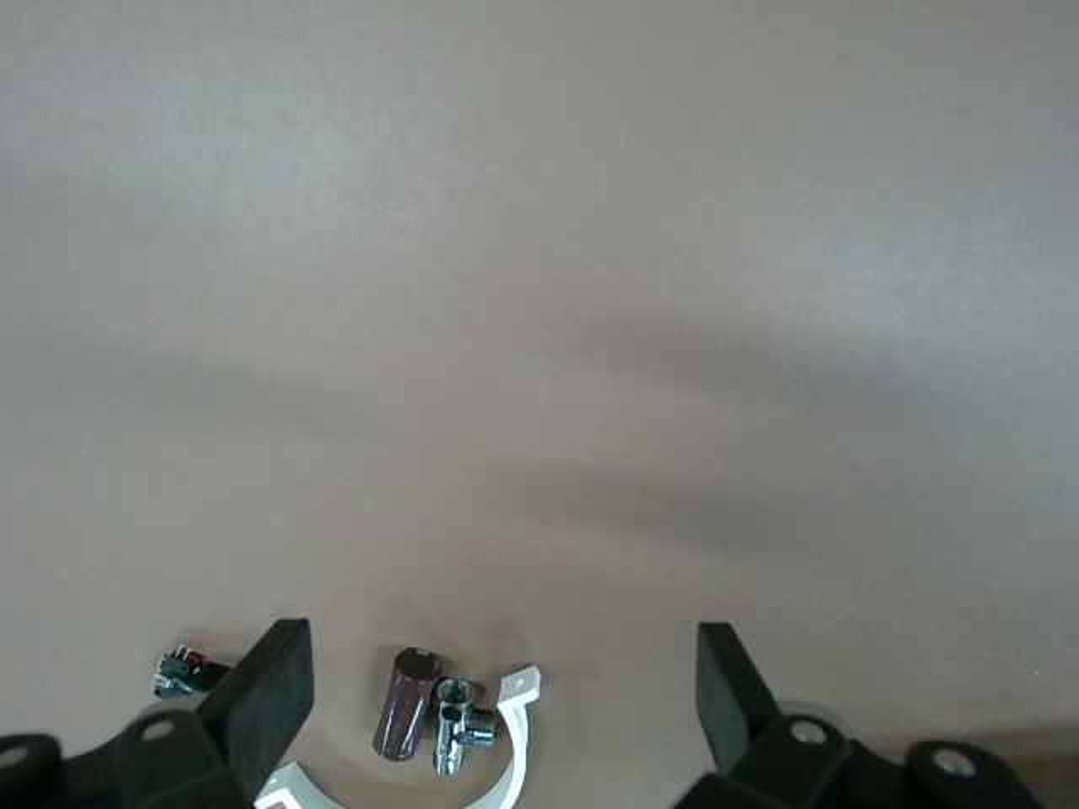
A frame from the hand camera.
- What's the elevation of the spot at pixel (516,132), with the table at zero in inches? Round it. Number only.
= 0
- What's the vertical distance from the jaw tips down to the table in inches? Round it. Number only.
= 9
